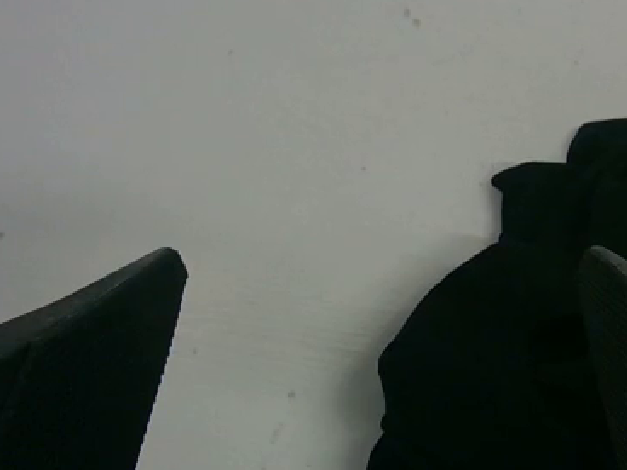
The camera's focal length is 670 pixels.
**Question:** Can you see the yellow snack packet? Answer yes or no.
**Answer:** No

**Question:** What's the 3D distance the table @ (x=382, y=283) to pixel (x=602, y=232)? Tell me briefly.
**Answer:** That's roughly 14.6 centimetres.

